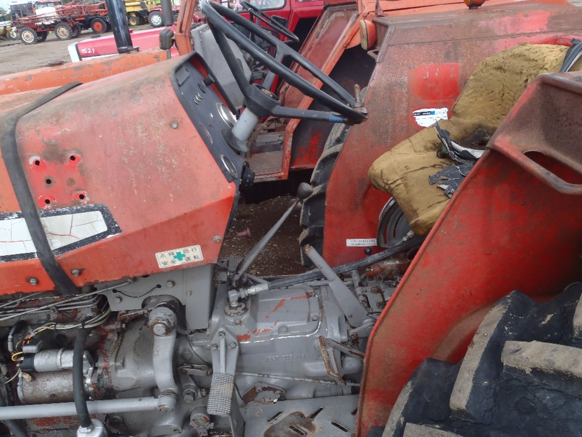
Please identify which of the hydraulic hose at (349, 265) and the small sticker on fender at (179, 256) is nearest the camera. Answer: small sticker on fender
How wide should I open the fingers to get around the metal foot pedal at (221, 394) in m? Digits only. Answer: 0.06
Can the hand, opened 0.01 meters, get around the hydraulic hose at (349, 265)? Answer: no
